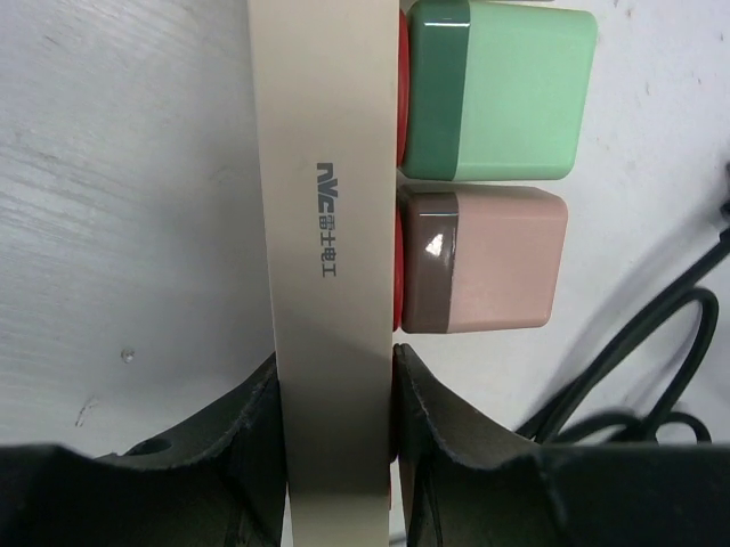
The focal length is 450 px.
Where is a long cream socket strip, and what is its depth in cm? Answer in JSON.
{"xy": [325, 63], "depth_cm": 8.6}
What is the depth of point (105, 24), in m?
0.108
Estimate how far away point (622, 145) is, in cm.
17.9
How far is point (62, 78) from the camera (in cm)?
10.9
